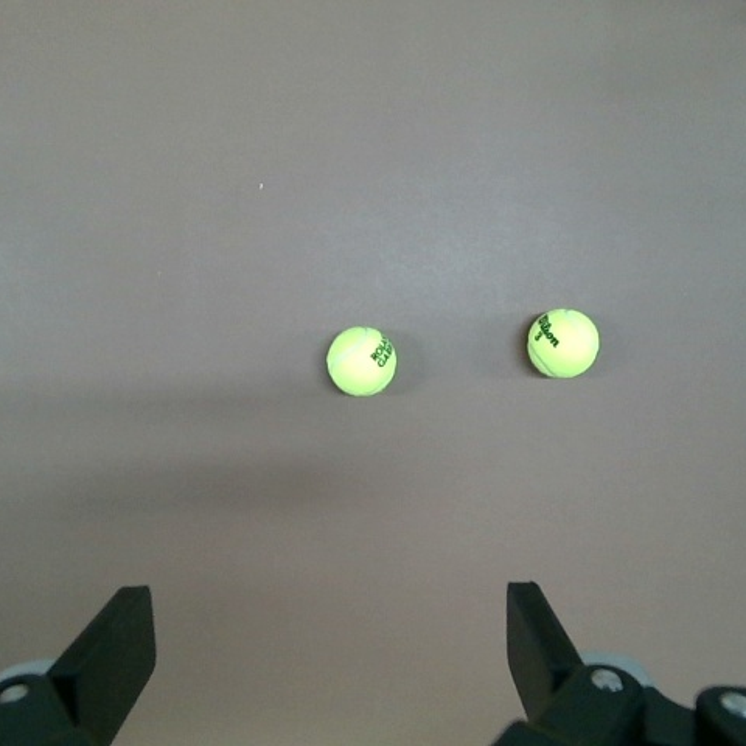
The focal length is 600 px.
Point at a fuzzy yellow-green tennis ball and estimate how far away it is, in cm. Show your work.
Position in the image: (361, 358)
Edge pixels: (327, 361), (395, 361)
Apparent size = 395 - 327 = 68 px
Real size ≈ 6.5 cm
Depth = focal length * real size / apparent size = 600 * 6.5 / 68 = 57.4 cm
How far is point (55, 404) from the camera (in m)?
0.620
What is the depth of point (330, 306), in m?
0.618
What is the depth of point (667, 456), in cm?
64.0
